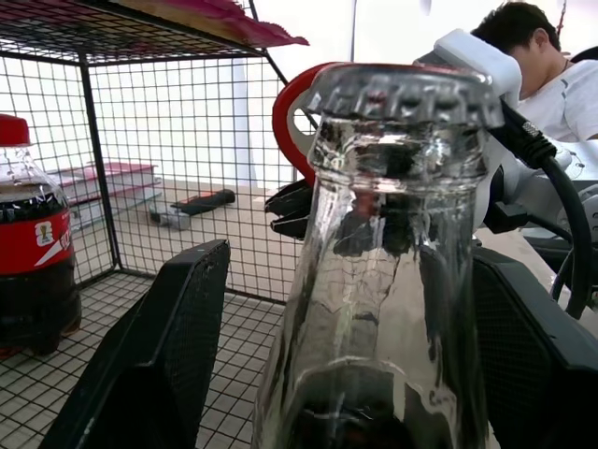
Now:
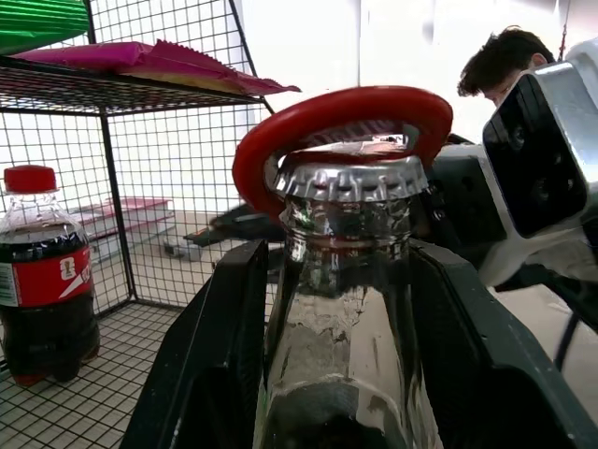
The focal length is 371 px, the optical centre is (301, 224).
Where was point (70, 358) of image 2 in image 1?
[49, 331]
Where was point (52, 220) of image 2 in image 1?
[27, 179]
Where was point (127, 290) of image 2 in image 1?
[111, 259]
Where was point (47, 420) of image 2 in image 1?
[23, 397]
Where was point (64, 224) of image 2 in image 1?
[41, 185]
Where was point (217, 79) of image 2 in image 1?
[218, 18]
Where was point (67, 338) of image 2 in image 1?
[45, 309]
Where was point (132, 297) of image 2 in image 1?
[116, 267]
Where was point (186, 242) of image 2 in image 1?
[174, 210]
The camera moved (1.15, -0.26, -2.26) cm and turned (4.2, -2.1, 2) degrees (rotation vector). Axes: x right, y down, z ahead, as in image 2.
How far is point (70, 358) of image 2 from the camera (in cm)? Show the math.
Match in image 1: (49, 331)
Lens distortion: small
Without the rotation = (49, 331) rotated by (-4.2, 2.1, -2) degrees = (67, 367)
Parallax in y = 367 − 358 = 9 px, too small to triangulate
Depth by eye ≈ 28.6 cm
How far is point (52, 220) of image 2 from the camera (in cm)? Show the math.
Match in image 1: (27, 179)
Lens distortion: small
Without the rotation = (27, 179) rotated by (-4.2, 2.1, -2) degrees = (48, 216)
Parallax in x = 48 − 52 = -4 px, too small to triangulate
Depth by eye ≈ 26.6 cm
